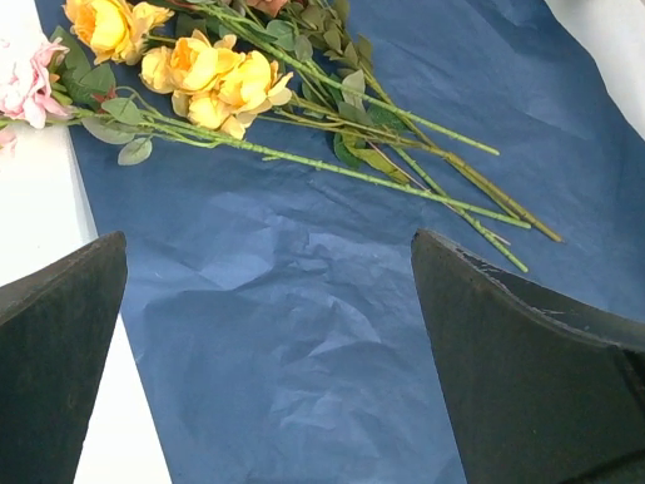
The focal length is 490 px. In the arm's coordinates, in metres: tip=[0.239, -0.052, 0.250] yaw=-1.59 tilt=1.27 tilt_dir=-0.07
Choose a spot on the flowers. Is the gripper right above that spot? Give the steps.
Flowers: at (221, 70)
Spot straight below the gripper: (221, 326)
Gap right in the image ≈ -0.011 m
Gap up in the image ≈ 0.177 m
Image right, in the arm's axes = (cos(yaw), sin(yaw)) = (cos(-1.59), sin(-1.59)) = (-0.019, -1.000)
Image up, in the arm's axes = (-sin(yaw), cos(yaw)) = (1.000, -0.019)
Move = gap right × image right + gap up × image up = -0.011 × (-0.019, -1.000) + 0.177 × (1.000, -0.019) = (0.177, 0.008) m
Goal = tip + move = (0.239, -0.052) + (0.177, 0.008) = (0.416, -0.044) m
Length of the move = √(0.177² + 0.008²) = 0.177 m
Lined up (within 0.02 m)? 0.177 ≥ 0.02, so no
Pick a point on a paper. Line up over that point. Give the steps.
Paper: at (283, 334)
Spot straight below the gripper: (221, 326)
Gap right in the image ≈ 0.046 m
Gap up in the image ≈ -0.005 m
Image right, in the arm's axes = (cos(yaw), sin(yaw)) = (cos(-1.59), sin(-1.59)) = (-0.019, -1.000)
Image up, in the arm's axes = (-sin(yaw), cos(yaw)) = (1.000, -0.019)
Move = gap right × image right + gap up × image up = 0.046 × (-0.019, -1.000) + (-0.005) × (1.000, -0.019) = (-0.006, -0.046) m
Goal = tip + move = (0.239, -0.052) + (-0.006, -0.046) = (0.233, -0.098) m
Length of the move = √((-0.006)² + (-0.046)²) = 0.046 m
Lined up before moving (within 0.02 m)? 0.046 ≥ 0.02, so no
